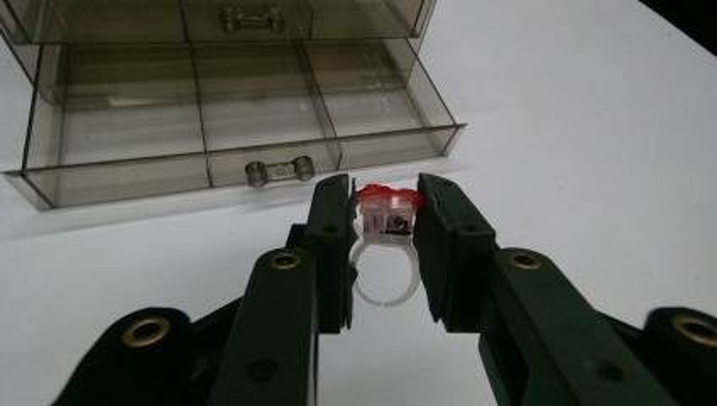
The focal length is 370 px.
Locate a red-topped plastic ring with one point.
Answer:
(388, 227)

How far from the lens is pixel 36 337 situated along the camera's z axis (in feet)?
0.473

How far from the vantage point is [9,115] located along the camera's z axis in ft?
0.655

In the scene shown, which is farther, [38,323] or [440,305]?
[38,323]

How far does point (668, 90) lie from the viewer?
36.2 centimetres

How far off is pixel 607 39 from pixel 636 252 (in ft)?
0.949

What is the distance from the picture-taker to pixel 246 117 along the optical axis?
0.231m

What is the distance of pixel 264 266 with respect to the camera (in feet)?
0.236

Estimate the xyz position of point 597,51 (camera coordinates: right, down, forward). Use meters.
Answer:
(0.249, -0.158, 0.379)

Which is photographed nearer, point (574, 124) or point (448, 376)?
point (448, 376)

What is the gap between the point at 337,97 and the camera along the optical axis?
10.18 inches

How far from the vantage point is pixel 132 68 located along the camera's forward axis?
234mm

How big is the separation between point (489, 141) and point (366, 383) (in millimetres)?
186

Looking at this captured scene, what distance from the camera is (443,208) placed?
0.089m

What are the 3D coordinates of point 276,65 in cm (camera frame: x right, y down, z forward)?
(-5.9, -9.9, 26.2)

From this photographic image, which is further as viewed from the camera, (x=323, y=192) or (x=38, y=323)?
(x=38, y=323)

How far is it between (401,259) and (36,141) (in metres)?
0.187

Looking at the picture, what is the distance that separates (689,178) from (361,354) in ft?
0.979
